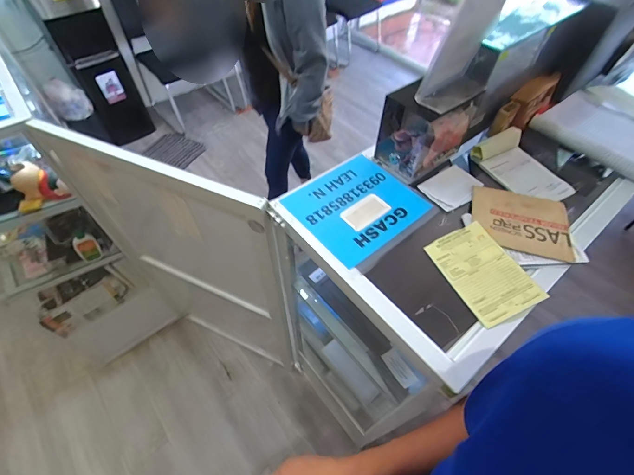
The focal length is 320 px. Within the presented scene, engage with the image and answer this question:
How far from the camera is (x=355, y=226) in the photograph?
549 mm

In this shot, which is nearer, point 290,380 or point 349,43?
point 290,380

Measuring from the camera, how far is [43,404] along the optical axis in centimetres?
129.3

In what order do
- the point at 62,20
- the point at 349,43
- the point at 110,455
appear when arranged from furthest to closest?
the point at 349,43 > the point at 62,20 > the point at 110,455

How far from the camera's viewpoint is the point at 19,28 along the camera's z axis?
161.5cm

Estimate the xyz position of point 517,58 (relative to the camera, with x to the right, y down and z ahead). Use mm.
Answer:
(414, -370, 664)

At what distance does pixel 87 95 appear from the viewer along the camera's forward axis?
6.021ft

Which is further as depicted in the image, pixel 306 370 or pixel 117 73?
pixel 117 73

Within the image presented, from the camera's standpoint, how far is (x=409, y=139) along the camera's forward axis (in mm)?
566

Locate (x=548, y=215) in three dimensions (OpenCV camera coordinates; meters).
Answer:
(0.397, -0.037, 0.550)

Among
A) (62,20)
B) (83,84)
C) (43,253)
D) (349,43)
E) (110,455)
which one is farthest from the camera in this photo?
(349,43)

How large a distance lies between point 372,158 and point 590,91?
22.28 inches

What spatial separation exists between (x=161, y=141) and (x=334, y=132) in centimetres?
119.9

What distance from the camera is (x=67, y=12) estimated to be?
61.69 inches

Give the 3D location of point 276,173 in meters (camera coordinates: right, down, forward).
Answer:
(-0.181, -0.290, 1.449)

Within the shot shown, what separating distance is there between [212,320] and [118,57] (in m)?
1.612

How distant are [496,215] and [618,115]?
48.9 centimetres

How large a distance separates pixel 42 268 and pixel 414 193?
1.080m

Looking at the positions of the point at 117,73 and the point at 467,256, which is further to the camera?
the point at 117,73

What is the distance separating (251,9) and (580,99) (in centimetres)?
92.6

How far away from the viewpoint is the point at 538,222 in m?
0.544

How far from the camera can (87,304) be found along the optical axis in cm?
115.1

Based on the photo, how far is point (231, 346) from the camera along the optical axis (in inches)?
56.32
